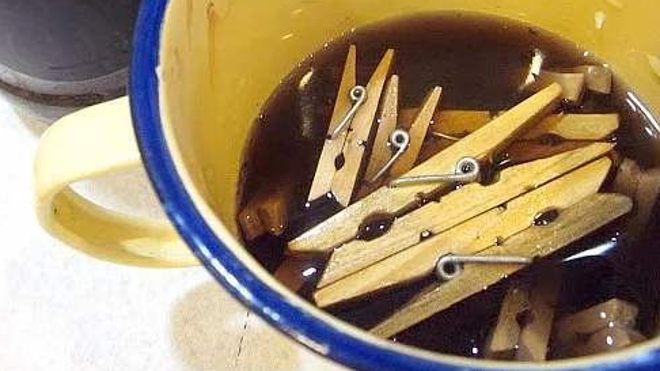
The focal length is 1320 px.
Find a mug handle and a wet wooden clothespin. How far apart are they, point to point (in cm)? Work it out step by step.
Mug handle: at (86, 218), depth ≈ 27.6 cm
Wet wooden clothespin: at (469, 234), depth ≈ 28.7 cm
Offset across the image ≈ 8.1 cm
Depth offset = 28.7 - 27.6 = 1.1 cm
Straight-line distance = sqrt(offset across the image^2 + depth offset^2) = sqrt(8.1^2 + 1.1^2) = 8.2 cm
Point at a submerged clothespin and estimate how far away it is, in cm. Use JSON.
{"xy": [456, 211], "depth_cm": 29.1}
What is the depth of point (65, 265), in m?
0.33
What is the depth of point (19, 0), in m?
0.31
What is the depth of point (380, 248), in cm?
28.9
